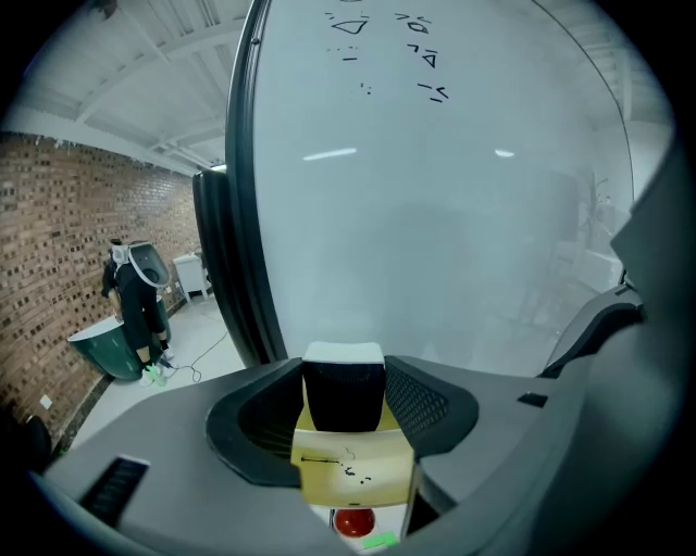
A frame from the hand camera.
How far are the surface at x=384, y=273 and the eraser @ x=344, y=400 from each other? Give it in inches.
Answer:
3.5 in
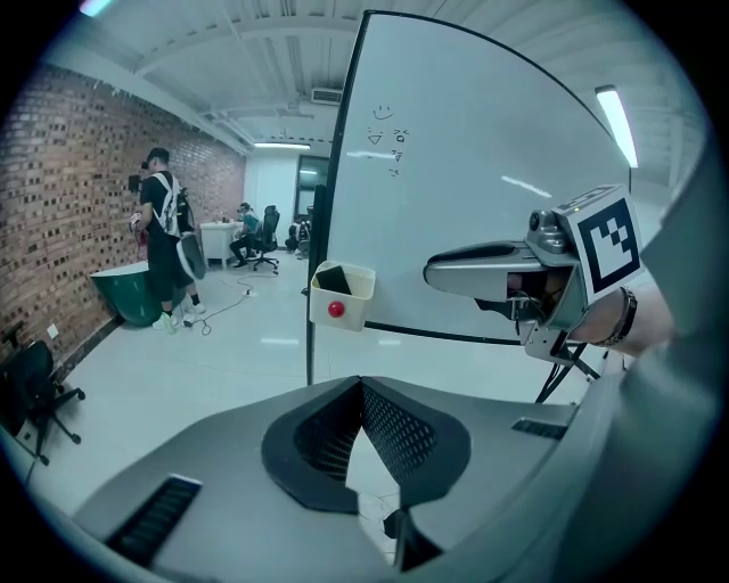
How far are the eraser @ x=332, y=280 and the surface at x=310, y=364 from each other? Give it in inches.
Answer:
14.0 in
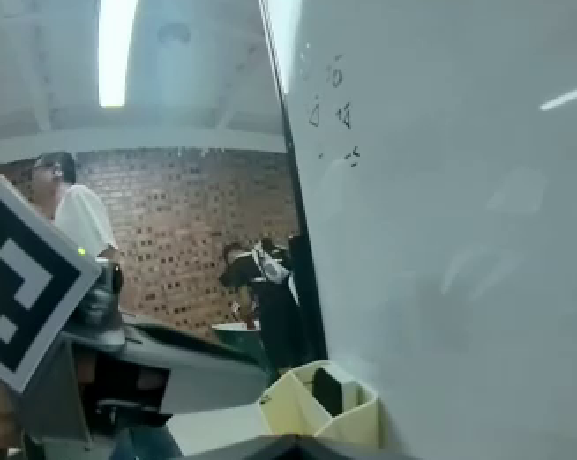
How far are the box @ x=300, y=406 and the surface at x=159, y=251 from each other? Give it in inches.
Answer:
96.8 in
